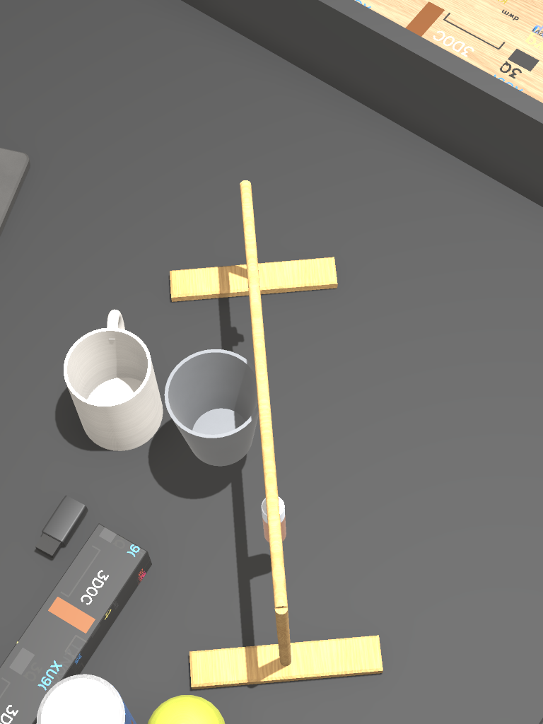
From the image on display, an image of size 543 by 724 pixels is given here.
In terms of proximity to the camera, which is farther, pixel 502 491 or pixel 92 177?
pixel 92 177

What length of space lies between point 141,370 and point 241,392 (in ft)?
0.383

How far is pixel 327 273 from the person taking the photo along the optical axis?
127.3cm

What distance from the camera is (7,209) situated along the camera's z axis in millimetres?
1319

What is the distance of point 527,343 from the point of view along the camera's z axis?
1246 millimetres

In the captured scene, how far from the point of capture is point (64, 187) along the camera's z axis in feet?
4.403

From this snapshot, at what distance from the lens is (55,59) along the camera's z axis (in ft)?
4.647

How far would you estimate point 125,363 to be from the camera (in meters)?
1.212

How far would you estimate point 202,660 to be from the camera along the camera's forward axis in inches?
43.64

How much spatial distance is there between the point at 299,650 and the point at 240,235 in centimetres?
42.2

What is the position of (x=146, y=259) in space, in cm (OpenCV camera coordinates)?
(-12.3, -10.0, 130.0)

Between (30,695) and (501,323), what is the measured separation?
54.6 centimetres

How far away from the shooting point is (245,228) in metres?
1.113

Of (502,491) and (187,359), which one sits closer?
(187,359)

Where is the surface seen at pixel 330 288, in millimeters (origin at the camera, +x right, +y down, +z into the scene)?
(57, -71, 1277)

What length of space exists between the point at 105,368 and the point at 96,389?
0.092 ft

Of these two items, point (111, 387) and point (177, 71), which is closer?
point (111, 387)

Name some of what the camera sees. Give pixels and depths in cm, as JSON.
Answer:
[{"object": "cup", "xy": [214, 404], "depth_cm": 117.0}]
